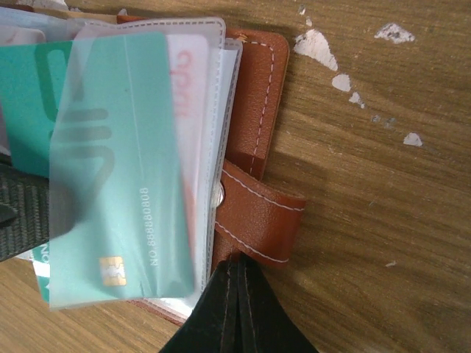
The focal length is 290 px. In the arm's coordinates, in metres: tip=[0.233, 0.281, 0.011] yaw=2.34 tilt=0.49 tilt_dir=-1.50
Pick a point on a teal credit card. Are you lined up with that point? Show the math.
Teal credit card: at (125, 250)
Spot straight below the gripper: (240, 273)
Gap right in the picture ≈ -0.035 m
Gap up in the picture ≈ 0.008 m
Picture right, in the arm's axes = (cos(yaw), sin(yaw)) = (cos(2.34), sin(2.34)) = (-0.696, 0.718)
Picture up, in the arm's axes = (-sin(yaw), cos(yaw)) = (-0.718, -0.696)
Move = gap right * picture right + gap up * picture up = -0.035 * (-0.696, 0.718) + 0.008 * (-0.718, -0.696) = (0.019, -0.031) m
Goal = tip + move = (0.233, 0.281) + (0.019, -0.031) = (0.252, 0.250) m
Length of the move = sqrt(0.019^2 + (-0.031)^2) = 0.036 m
Lined up (within 0.02 m)? 0.036 >= 0.02, so no
